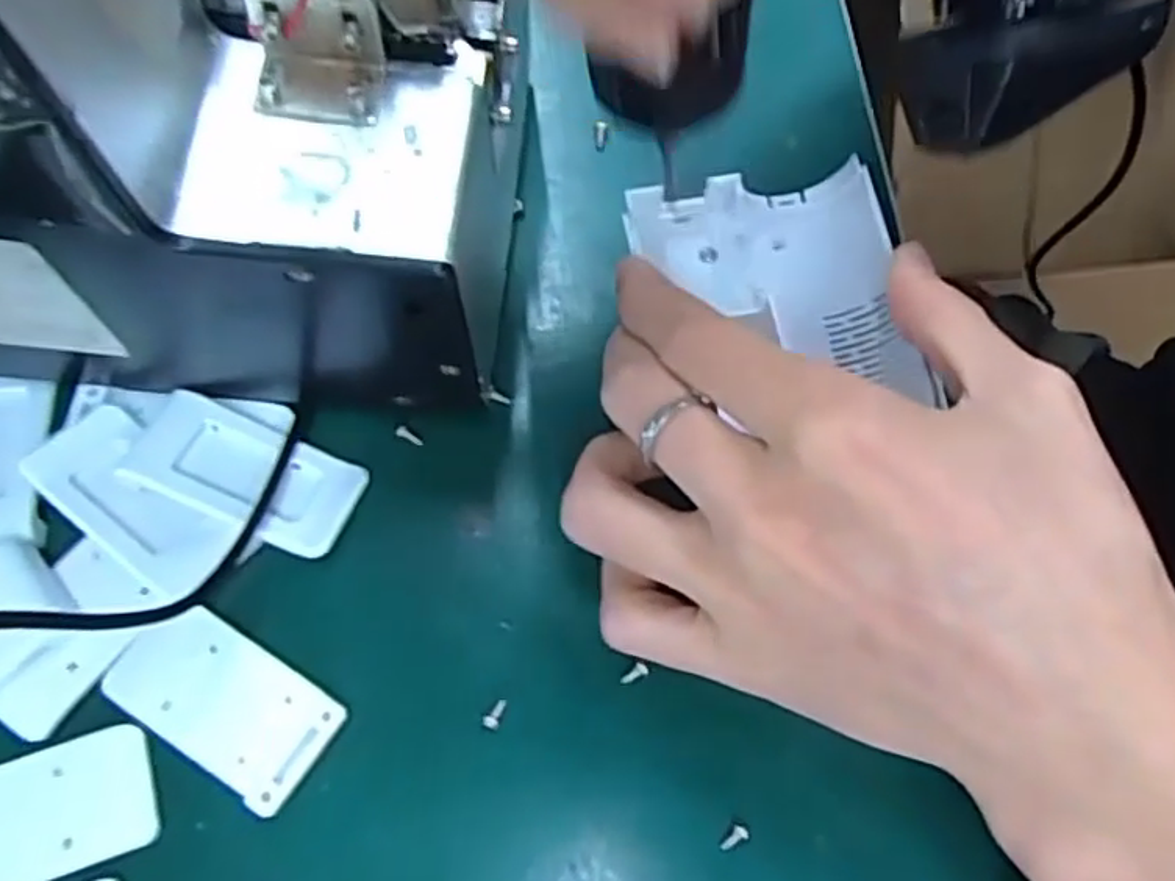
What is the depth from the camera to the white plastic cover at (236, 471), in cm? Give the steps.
Edges: (144, 427), (348, 520)
Actual size parallel to the image plane ≈ 5.7 cm
Size in pixels = sqrt((348 - 144)^2 + (520 - 427)^2) = 224 px
Focal length ≈ 890 px
Depth = focal length * actual size / size in pixels = 890 * 5.7 / 224 = 22.6 cm
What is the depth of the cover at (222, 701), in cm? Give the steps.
Edges: (137, 632), (311, 767)
Actual size parallel to the image plane ≈ 5.2 cm
Size in pixels = sqrt((311 - 137)^2 + (767 - 632)^2) = 220 px
Depth = focal length * actual size / size in pixels = 890 * 5.2 / 220 = 21.0 cm
